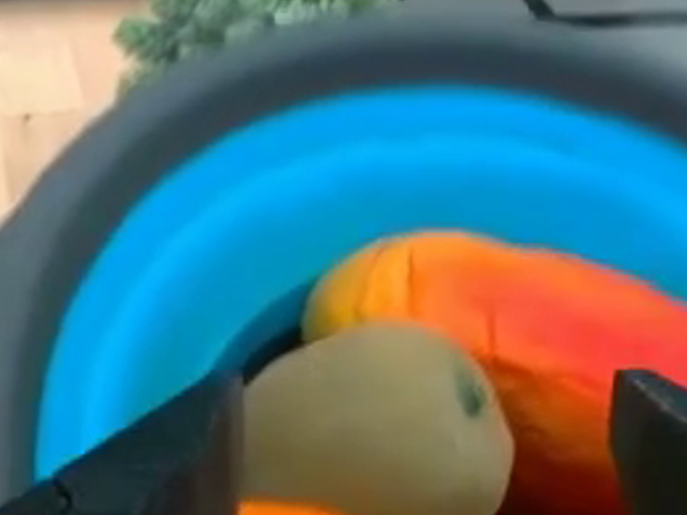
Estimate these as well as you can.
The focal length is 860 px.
Input: How far into the scene is the spot at (455, 141), counting from the camera?
[A] 10.0 cm
[B] 91.9 cm
[C] 21.0 cm
[D] 43.9 cm
Output: C
Input: How far into the scene is the spot at (373, 220), counting from the camera?
[A] 12.4 cm
[B] 7.5 cm
[C] 20.5 cm
Output: C
Input: How far into the scene is the spot at (128, 394), counting from the camera?
[A] 29.3 cm
[B] 54.5 cm
[C] 101.5 cm
[D] 15.7 cm
Output: D
